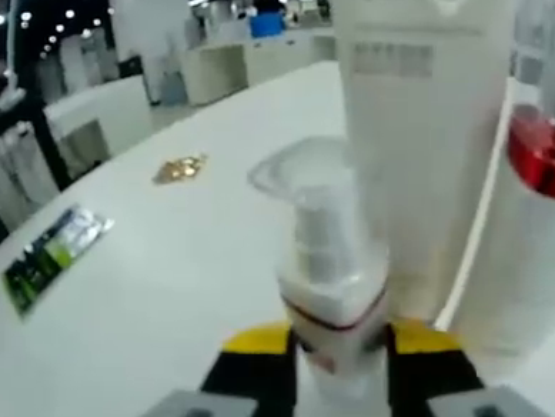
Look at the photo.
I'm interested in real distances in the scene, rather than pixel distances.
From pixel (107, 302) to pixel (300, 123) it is 35 cm.
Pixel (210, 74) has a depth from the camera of 338 cm.
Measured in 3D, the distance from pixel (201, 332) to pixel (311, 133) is 30 cm.
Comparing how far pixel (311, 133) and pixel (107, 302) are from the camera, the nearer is pixel (107, 302).
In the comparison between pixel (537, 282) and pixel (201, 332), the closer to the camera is pixel (537, 282).
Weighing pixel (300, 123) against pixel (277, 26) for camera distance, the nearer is pixel (300, 123).
